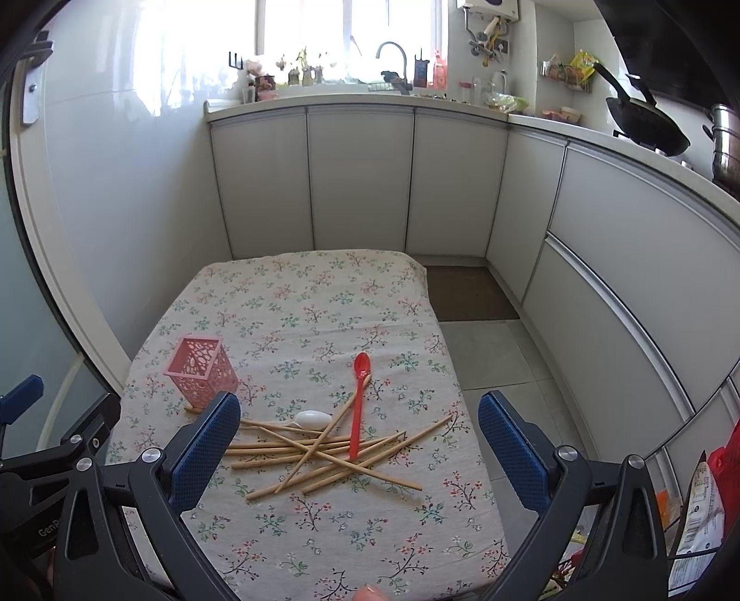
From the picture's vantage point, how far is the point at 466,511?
286 mm

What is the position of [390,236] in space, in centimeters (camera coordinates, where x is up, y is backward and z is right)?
(33.5, -121.6, 12.6)

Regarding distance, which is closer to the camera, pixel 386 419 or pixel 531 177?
pixel 386 419

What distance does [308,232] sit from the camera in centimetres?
119.1

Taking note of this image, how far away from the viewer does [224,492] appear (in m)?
0.30

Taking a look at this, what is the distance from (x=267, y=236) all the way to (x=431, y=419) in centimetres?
107.6

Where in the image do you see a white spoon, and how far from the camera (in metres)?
(312, 420), 0.391 metres

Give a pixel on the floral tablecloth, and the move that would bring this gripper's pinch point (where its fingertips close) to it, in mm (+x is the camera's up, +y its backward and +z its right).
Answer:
(323, 287), offset (95, -530, -90)

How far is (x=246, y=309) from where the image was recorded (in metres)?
0.60

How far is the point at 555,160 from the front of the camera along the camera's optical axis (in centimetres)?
65.6

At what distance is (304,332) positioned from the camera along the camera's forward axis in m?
0.55

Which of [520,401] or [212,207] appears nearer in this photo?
[520,401]

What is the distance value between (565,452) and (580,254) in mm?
828

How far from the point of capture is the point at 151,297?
657 mm

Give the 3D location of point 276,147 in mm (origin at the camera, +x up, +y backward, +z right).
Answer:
(645, -940, -331)

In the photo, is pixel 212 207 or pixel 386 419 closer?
pixel 386 419

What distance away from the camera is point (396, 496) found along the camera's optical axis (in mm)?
312

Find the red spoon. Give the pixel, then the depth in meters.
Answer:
(357, 407), 0.408 meters

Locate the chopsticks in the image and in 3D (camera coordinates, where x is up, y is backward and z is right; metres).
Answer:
[323,455], at (-0.193, -0.347, -0.051)

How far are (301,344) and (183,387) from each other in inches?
9.31

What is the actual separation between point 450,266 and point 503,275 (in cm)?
29.3
